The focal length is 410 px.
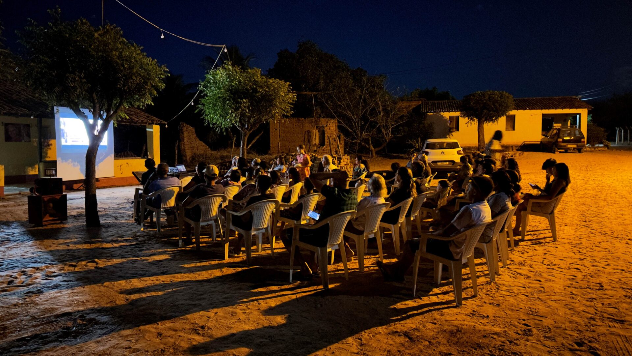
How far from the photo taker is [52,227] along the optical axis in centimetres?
785

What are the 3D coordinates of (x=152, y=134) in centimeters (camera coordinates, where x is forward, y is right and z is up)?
(1756, -703, 185)

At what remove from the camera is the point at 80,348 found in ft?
10.6

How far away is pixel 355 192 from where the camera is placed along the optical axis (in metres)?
5.03

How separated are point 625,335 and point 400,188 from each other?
2.98 meters

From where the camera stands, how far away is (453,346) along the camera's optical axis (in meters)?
3.31

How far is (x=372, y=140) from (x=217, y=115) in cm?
1479

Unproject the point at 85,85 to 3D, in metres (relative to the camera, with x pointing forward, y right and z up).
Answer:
(7.64, -4.31, 1.73)

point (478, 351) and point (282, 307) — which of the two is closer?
point (478, 351)

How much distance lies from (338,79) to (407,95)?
32.8 ft

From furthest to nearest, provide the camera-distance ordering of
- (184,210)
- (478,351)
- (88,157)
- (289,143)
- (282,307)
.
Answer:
(289,143)
(88,157)
(184,210)
(282,307)
(478,351)

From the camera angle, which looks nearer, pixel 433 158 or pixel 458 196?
pixel 458 196

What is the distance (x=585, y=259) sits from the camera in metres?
5.63

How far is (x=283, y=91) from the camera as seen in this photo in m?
15.3

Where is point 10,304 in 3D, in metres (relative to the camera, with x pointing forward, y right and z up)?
(4.13, -3.10, -1.27)

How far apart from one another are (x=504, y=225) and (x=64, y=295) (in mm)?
5359

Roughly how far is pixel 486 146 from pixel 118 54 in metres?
18.3

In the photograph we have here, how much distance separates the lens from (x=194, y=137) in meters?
22.2

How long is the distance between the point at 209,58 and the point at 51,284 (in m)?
26.7

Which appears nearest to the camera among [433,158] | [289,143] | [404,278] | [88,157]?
[404,278]

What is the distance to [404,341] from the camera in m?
3.38

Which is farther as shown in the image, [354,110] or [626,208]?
[354,110]

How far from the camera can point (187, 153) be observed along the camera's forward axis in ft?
71.1
